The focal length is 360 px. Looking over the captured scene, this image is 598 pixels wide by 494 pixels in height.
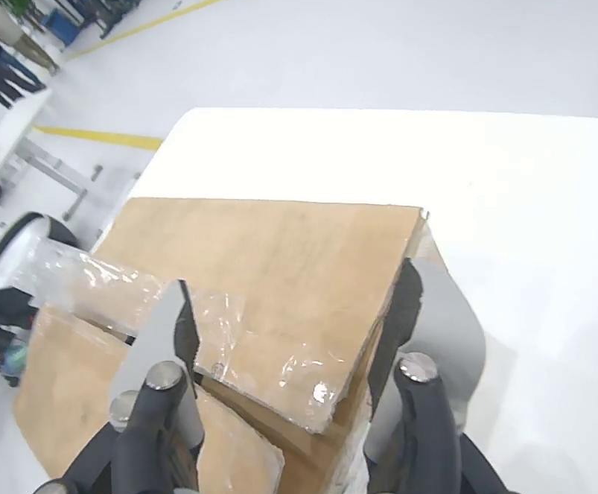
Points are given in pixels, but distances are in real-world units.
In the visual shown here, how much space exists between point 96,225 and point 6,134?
65.3 centimetres

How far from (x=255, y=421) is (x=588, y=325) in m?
0.246

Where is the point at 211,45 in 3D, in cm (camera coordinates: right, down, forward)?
(-61.8, -138.0, 257.7)

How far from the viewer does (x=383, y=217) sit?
18.5 centimetres

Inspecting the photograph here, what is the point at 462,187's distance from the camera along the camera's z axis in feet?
1.170

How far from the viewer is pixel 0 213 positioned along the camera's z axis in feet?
11.348

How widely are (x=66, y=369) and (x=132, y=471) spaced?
10.40 inches

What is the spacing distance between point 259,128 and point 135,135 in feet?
7.497

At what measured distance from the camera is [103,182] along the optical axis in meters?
2.452

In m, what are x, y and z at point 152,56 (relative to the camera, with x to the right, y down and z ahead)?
(-1.284, -1.633, 3.195)

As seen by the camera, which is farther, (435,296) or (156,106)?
(156,106)

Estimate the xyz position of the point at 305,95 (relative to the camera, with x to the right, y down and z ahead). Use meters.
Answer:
(0.016, -0.685, 1.716)

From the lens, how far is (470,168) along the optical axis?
362mm

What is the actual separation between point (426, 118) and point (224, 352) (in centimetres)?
36.2

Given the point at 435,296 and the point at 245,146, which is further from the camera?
the point at 245,146

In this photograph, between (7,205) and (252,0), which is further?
(7,205)

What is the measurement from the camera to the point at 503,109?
113.7 cm

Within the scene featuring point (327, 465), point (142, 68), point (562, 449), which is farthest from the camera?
point (142, 68)

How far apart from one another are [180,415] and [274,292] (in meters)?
0.117

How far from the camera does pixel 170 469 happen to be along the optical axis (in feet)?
0.220

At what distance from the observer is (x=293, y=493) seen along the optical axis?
14.4cm

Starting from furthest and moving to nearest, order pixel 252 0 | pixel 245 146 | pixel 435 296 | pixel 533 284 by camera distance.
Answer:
pixel 252 0, pixel 245 146, pixel 533 284, pixel 435 296

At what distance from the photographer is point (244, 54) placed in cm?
223.7
